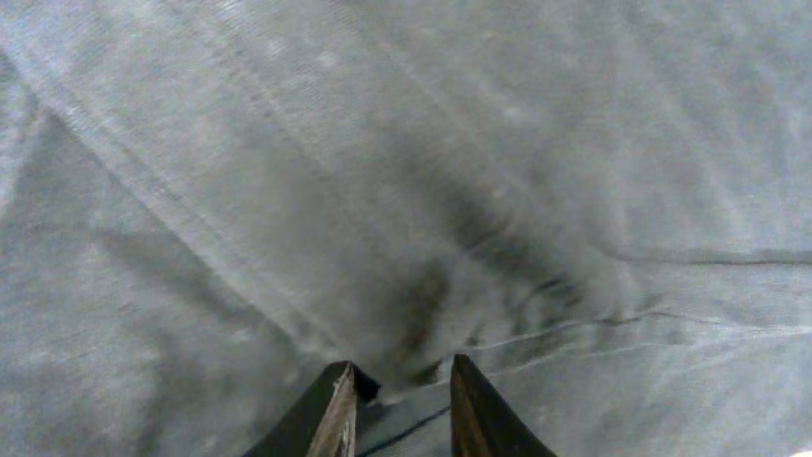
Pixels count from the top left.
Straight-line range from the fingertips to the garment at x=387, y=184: 4.7 centimetres.
